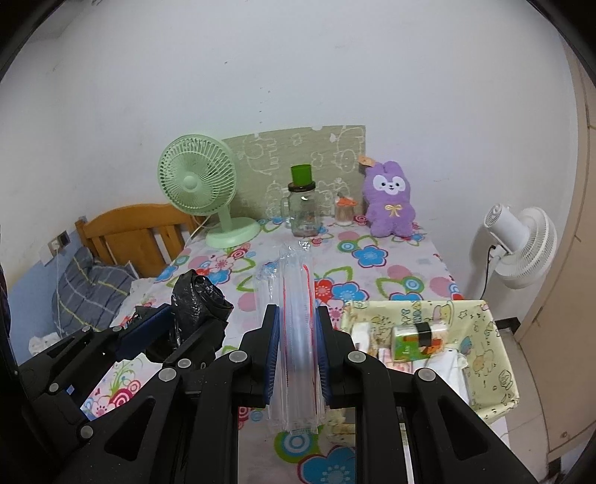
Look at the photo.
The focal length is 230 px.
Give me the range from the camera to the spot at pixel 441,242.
The spot at pixel 441,242 is at a depth of 71.2 cm.

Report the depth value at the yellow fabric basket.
The estimated depth of the yellow fabric basket from the camera is 20.6 cm.

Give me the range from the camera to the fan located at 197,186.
From where the picture was taken, the fan located at 197,186 is about 48.6 cm away.

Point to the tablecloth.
376,276

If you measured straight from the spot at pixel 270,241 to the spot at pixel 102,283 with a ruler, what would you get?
Going straight from the spot at pixel 270,241 to the spot at pixel 102,283 covers 85.2 cm.

